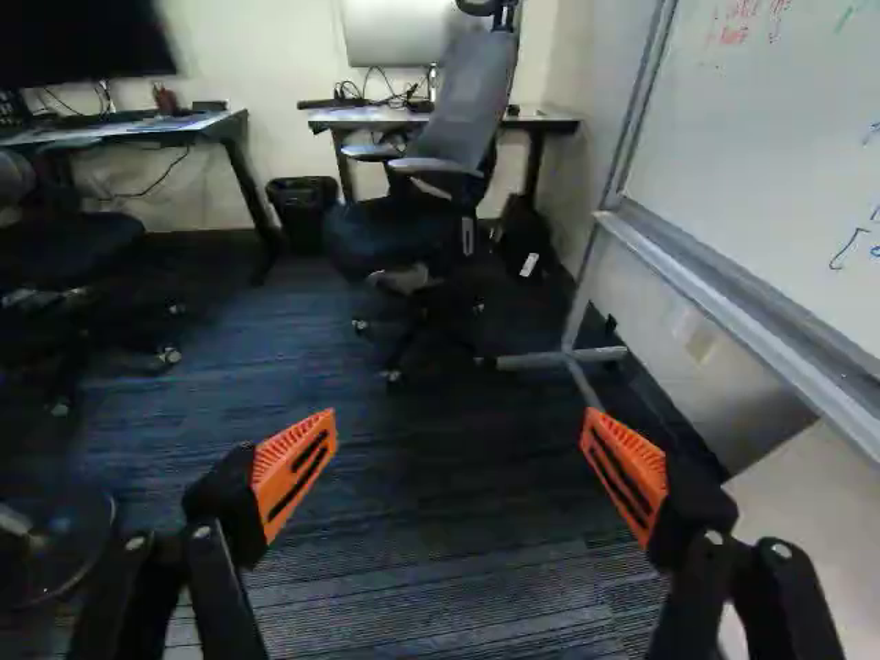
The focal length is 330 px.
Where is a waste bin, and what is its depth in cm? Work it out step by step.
Location: (300, 212)
Opposite edges: (301, 178), (301, 253)
Size in pixels = 253 − 178 = 75 px
Real size ≈ 43.4 cm
Distance = focal length × real size / size in pixels = 330 × 43.4 / 75 = 191.0 cm
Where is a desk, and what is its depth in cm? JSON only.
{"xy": [550, 123], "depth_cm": 153.3}
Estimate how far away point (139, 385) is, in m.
1.263
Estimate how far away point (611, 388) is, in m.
1.271
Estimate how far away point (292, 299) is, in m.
1.727
